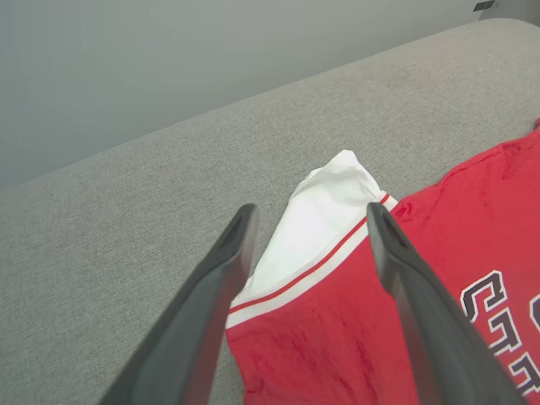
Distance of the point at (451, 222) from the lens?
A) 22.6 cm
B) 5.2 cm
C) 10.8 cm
A
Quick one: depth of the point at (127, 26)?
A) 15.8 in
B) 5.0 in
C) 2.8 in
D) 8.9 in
A
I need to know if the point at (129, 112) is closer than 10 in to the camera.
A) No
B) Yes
A
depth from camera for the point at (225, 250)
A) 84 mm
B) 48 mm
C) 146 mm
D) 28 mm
A
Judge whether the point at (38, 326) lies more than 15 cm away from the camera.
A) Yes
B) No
A
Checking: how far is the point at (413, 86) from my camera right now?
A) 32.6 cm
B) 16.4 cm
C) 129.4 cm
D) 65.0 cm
A
